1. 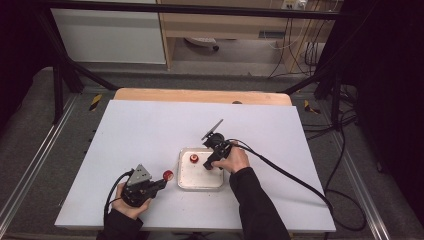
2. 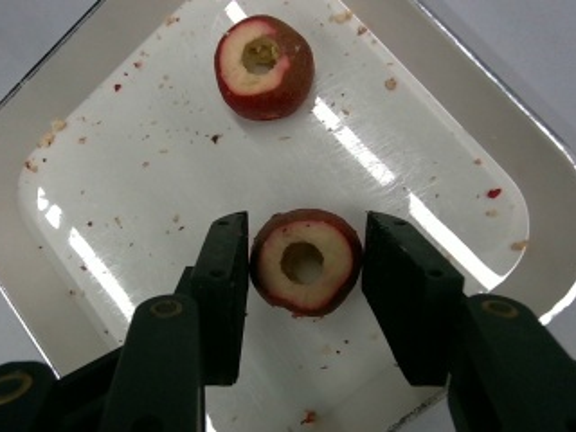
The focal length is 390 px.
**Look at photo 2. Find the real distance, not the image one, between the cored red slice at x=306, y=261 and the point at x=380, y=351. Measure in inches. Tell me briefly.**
Looks like 2 in.

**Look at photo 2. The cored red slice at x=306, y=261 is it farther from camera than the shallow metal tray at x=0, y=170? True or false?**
False.

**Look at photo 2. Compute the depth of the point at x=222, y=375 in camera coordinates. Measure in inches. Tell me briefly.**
About 3 in.

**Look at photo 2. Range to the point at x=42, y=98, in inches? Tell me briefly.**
Depth: 5 in.

